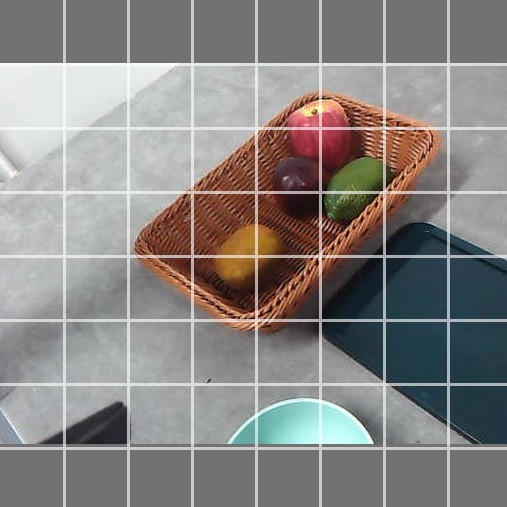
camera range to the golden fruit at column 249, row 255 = 504 mm
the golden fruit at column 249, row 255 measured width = 61 mm
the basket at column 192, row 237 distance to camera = 574 mm
